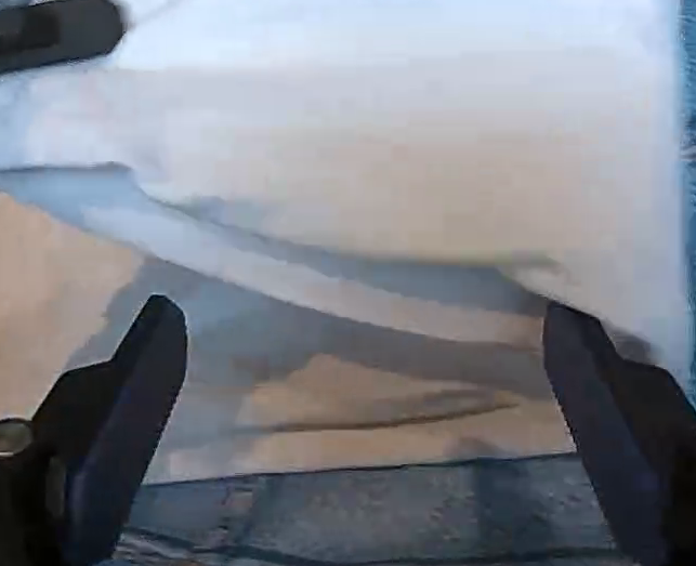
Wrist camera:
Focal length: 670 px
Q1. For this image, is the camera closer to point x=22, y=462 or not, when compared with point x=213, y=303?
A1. Yes.

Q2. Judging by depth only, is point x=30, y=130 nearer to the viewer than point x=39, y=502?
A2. No.

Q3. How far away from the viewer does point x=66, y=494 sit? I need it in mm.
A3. About 76 mm.

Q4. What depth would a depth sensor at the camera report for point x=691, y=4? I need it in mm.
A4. About 208 mm.

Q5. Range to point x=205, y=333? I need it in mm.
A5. About 240 mm.

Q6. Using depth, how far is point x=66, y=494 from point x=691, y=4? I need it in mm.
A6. About 246 mm.

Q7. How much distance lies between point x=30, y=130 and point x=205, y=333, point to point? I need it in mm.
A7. About 105 mm.

